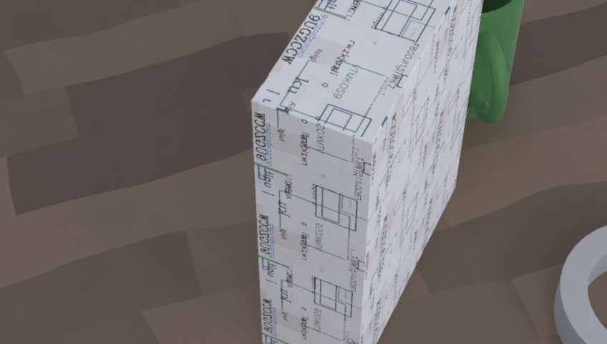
Relative to the camera, the point at (464,145) sits at a depth of 832 mm.
Weighing the point at (300,228) against the point at (212,297) for camera distance, the nearer is the point at (300,228).
From the lens, the point at (336,288) is about 661 mm away.
